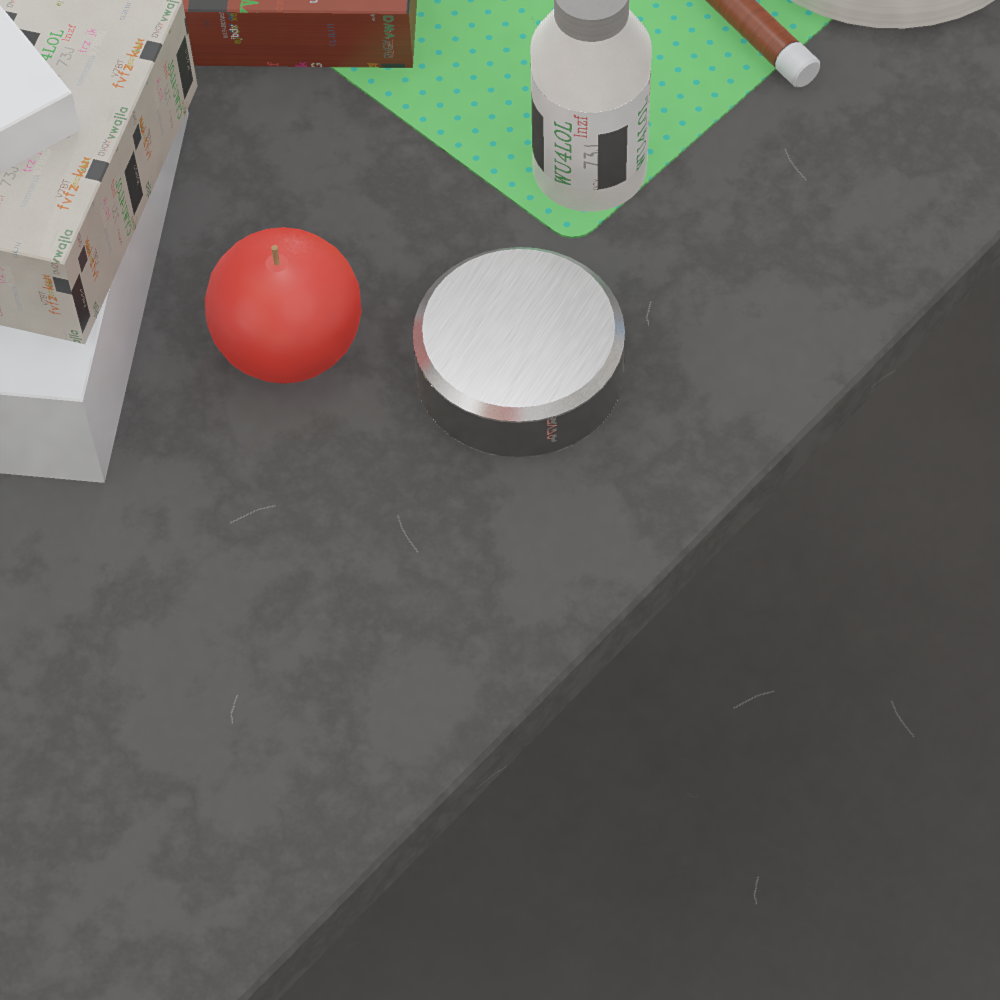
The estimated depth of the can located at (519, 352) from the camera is 109.8 centimetres.
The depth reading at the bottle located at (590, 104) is 111.5 centimetres.
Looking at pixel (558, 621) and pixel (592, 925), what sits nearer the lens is pixel (558, 621).
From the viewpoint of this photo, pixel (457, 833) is 183.4 centimetres away.
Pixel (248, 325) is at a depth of 109.2 centimetres.
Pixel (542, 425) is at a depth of 109.0 centimetres.
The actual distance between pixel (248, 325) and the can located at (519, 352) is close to 10.8 centimetres.
